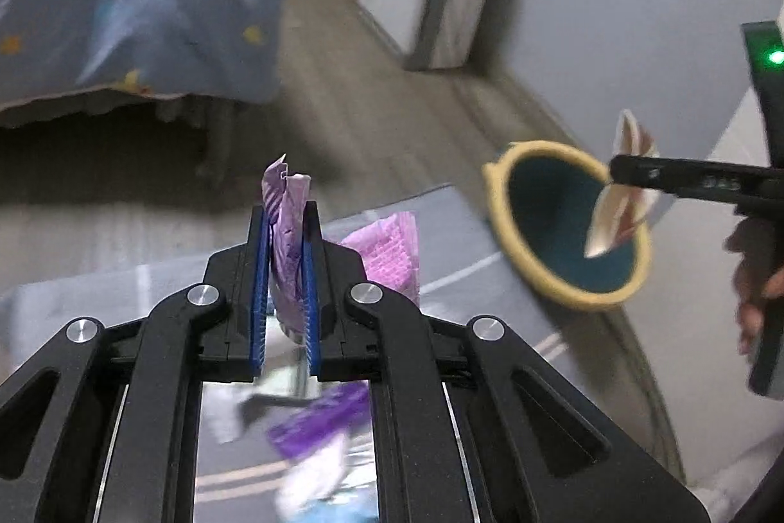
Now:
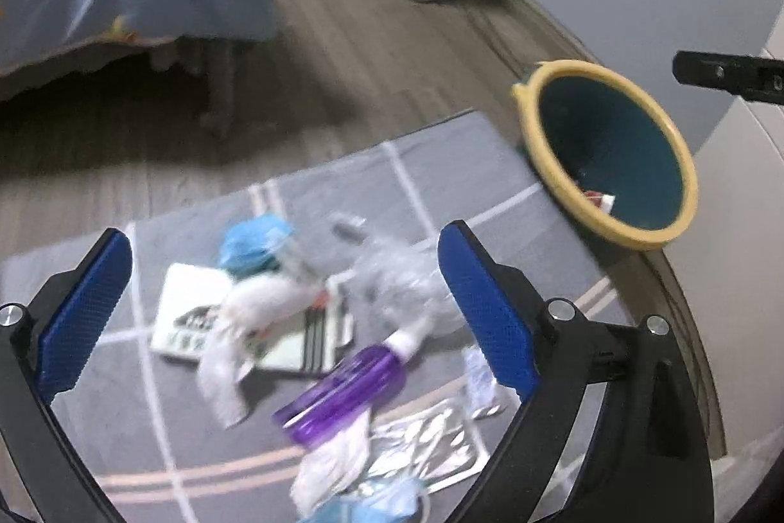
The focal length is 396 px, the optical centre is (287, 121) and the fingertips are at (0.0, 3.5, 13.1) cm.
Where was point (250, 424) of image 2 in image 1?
[244, 441]
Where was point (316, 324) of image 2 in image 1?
[304, 360]
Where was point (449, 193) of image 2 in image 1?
[420, 256]
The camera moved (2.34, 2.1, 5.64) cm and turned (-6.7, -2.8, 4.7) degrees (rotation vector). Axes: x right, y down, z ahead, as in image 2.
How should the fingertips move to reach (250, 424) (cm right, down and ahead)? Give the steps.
Same point in image 1: (244, 441)
Lens distortion: too large to triangulate
Depth by eye ≈ 21.3 cm
Right of the camera ≈ -2.6 cm
Down from the camera ≈ 20.9 cm
From the fingertips = (right, down, depth) − fingertips = (-2.6, 20.9, 21.3) − (0.0, 3.5, 13.1) = (-2.6, 17.4, 8.2) cm
Would closing now pinch that exact spot? no
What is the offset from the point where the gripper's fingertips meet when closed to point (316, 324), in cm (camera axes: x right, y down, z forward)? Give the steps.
Same point in image 1: (304, 360)
Lens distortion: too large to triangulate
Depth by eye ≈ 24.8 cm
Right of the camera ≈ 2.0 cm
Down from the camera ≈ 14.0 cm
From the fingertips = (right, down, depth) − fingertips = (2.0, 14.0, 24.8) − (0.0, 3.5, 13.1) = (2.0, 10.5, 11.7) cm
Would closing now pinch that exact spot? no
